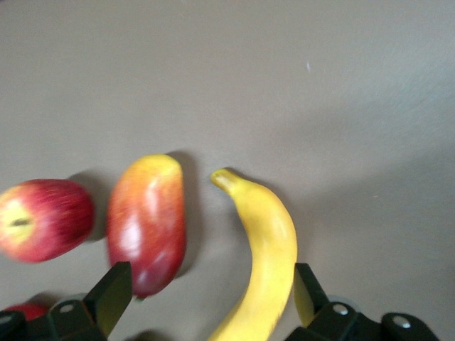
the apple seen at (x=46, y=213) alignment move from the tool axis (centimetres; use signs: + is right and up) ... -13.3, 2.6
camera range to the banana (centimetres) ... 21.6
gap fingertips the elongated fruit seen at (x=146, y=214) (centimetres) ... 7.6
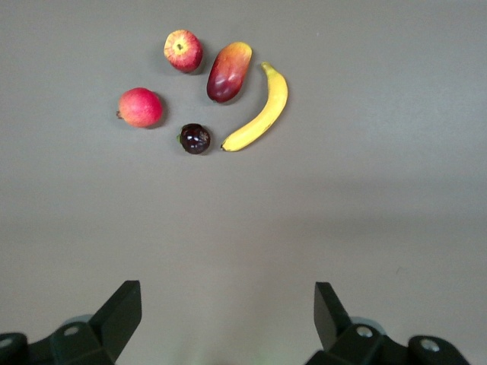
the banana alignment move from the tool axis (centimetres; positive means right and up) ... 0.7, 12.2
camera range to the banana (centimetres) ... 57.7
